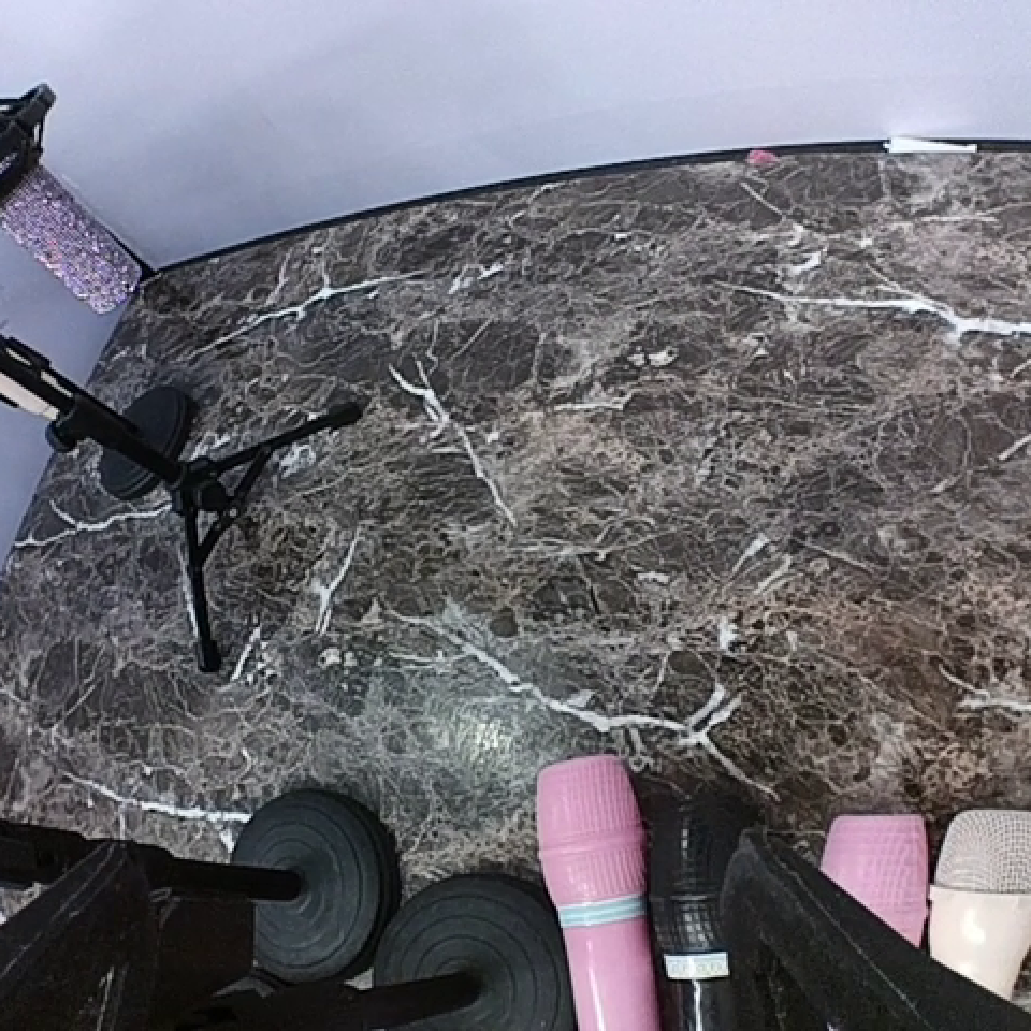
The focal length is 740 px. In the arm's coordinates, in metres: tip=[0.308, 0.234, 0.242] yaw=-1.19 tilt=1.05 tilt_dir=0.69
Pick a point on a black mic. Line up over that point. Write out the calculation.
Black mic: at (694, 836)
Where the gripper would land: (687, 885)
Offset right in the image ≈ 0.004 m
Offset up in the image ≈ 0.019 m
Image right, in the arm's axes = (cos(yaw), sin(yaw)) = (cos(-1.19), sin(-1.19)) = (0.372, -0.928)
Image up, in the arm's axes = (-sin(yaw), cos(yaw)) = (0.928, 0.372)
Move = offset right × image right + offset up × image up = 0.004 × (0.372, -0.928) + 0.019 × (0.928, 0.372) = (0.019, 0.003) m
Goal = tip + move = (0.308, 0.234) + (0.019, 0.003) = (0.327, 0.237) m
Length of the move = √(0.019² + 0.003²) = 0.019 m
Already lined up (within 0.02 m)? 0.019 < 0.02, so yes
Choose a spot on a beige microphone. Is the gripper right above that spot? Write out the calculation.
Beige microphone: at (989, 892)
Where the gripper would land: (687, 885)
Offset right in the image ≈ 0.111 m
Offset up in the image ≈ -0.024 m
Image right, in the arm's axes = (cos(yaw), sin(yaw)) = (cos(-1.19), sin(-1.19)) = (0.372, -0.928)
Image up, in the arm's axes = (-sin(yaw), cos(yaw)) = (0.928, 0.372)
Move = offset right × image right + offset up × image up = 0.111 × (0.372, -0.928) + (-0.024) × (0.928, 0.372) = (0.019, -0.112) m
Goal = tip + move = (0.308, 0.234) + (0.019, -0.112) = (0.327, 0.122) m
Length of the move = √(0.019² + (-0.112)²) = 0.114 m
Lined up (within 0.02 m)? 0.114 ≥ 0.02, so no
